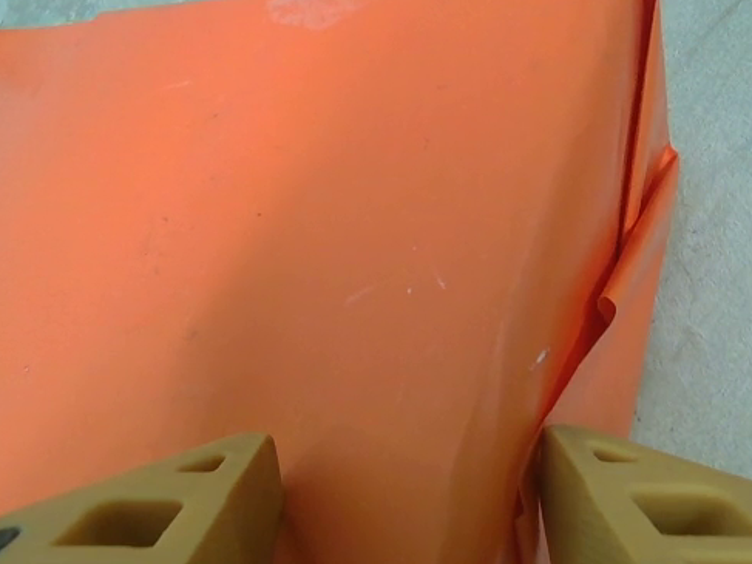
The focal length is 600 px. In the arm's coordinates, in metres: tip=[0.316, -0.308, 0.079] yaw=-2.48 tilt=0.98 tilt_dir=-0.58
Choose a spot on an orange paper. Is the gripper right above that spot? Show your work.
Orange paper: pixel (352, 223)
Going straight down, the gripper lands at: (405, 455)
Gap right in the image: about -0.006 m
Gap up in the image: about 0.038 m
Image right, in the arm's axes = (cos(yaw), sin(yaw)) = (cos(-2.48), sin(-2.48)) = (-0.789, -0.614)
Image up, in the arm's axes = (-sin(yaw), cos(yaw)) = (0.614, -0.789)
Move = gap right * image right + gap up * image up = -0.006 * (-0.789, -0.614) + 0.038 * (0.614, -0.789) = (0.028, -0.026) m
New position = tip + move = (0.316, -0.308) + (0.028, -0.026) = (0.344, -0.334) m
Length of the move = sqrt(0.028^2 + (-0.026)^2) = 0.038 m
Lined up (within 0.02 m)? 0.038 >= 0.02, so no
